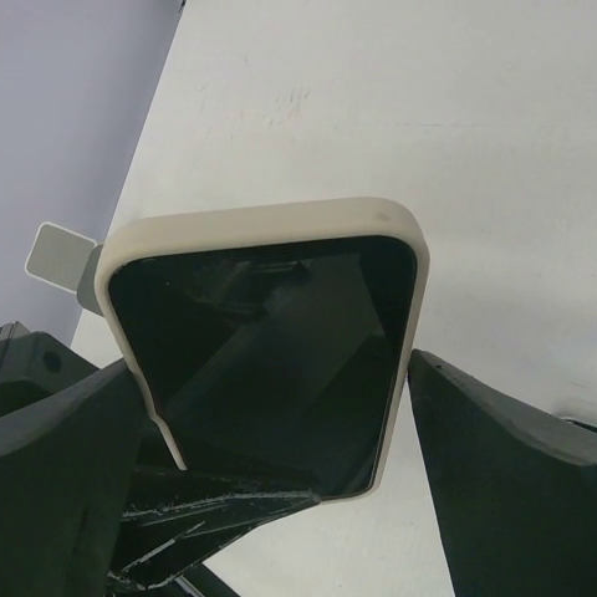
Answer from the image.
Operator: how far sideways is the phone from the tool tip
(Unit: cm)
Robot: Left: 0.4 centimetres.
